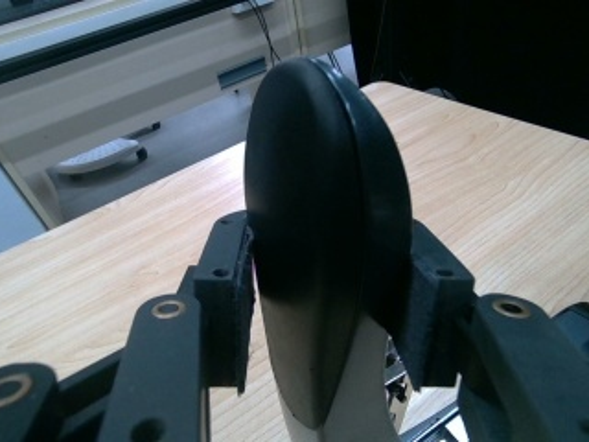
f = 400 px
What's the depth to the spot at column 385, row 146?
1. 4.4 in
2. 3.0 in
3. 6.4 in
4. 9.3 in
2

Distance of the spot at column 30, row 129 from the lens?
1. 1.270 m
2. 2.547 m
1

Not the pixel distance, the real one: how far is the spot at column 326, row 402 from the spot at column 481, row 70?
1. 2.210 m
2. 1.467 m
2

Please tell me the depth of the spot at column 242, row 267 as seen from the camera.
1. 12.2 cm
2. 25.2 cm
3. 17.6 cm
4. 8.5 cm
4

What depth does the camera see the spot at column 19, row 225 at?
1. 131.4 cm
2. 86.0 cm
1

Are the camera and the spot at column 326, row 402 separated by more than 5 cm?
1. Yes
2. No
1

